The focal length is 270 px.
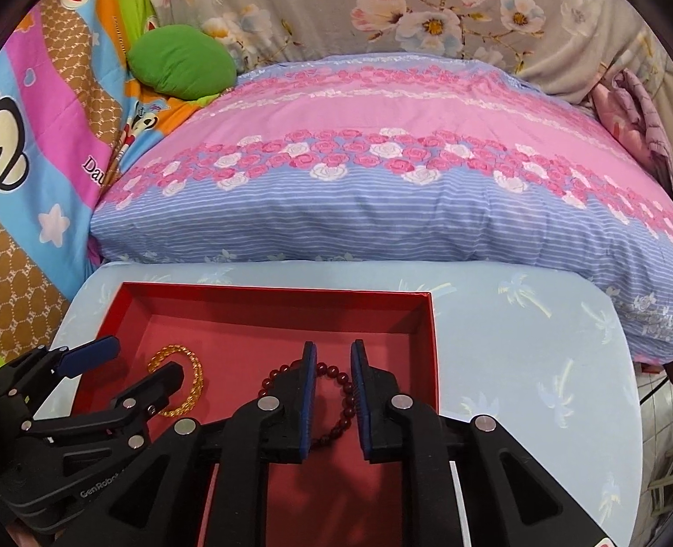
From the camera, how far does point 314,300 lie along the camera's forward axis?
0.162 metres

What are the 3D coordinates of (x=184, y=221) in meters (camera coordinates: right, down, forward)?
(-0.169, -0.059, 0.268)

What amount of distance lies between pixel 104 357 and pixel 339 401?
0.559 feet

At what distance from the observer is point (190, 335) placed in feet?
0.644

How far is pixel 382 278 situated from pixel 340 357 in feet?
0.244

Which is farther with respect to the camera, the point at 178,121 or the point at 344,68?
the point at 344,68

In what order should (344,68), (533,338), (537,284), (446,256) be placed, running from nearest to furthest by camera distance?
(533,338)
(537,284)
(446,256)
(344,68)

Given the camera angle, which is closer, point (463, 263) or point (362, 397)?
point (362, 397)

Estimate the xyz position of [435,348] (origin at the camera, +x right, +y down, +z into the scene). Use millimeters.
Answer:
(49, 36, 124)

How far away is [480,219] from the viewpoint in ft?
0.716

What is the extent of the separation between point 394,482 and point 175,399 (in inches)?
6.40

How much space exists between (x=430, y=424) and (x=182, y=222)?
302mm

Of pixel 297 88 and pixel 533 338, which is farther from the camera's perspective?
pixel 297 88

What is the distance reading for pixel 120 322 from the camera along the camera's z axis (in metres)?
0.175

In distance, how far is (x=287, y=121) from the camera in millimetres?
371

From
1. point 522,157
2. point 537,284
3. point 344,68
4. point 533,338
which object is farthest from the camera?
point 344,68

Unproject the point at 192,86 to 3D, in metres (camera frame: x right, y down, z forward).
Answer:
(-0.371, -0.494, 0.516)

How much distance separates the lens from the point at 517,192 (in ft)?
0.735

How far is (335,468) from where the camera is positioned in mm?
131

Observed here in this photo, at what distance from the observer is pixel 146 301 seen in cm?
19.5

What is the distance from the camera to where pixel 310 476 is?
0.421 feet

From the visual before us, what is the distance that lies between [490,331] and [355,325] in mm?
100
